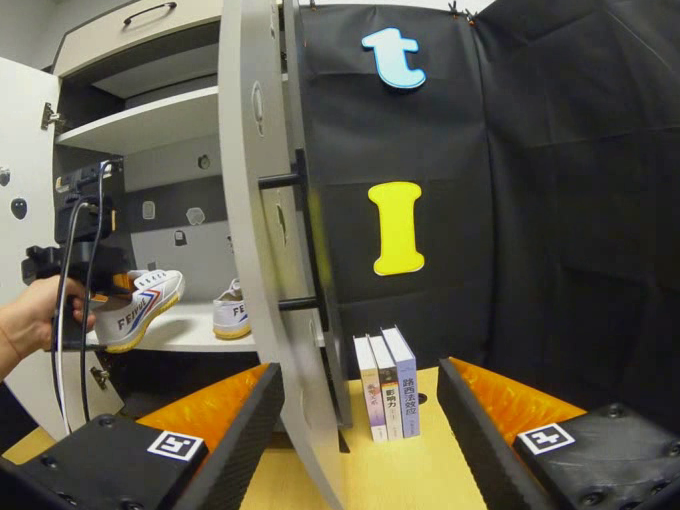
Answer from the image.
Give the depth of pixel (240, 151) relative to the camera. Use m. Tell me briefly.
Maybe 0.178 metres.
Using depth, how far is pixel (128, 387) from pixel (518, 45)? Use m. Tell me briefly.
Estimated: 1.526 metres.
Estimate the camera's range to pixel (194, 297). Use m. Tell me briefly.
0.761 metres from the camera.
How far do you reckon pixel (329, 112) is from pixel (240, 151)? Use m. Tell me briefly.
roughly 0.847 metres
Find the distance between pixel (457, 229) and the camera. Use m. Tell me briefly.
Pixel (457, 229) sits about 1.019 metres away.
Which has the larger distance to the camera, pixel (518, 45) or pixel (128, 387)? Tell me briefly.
I'd go with pixel (518, 45).
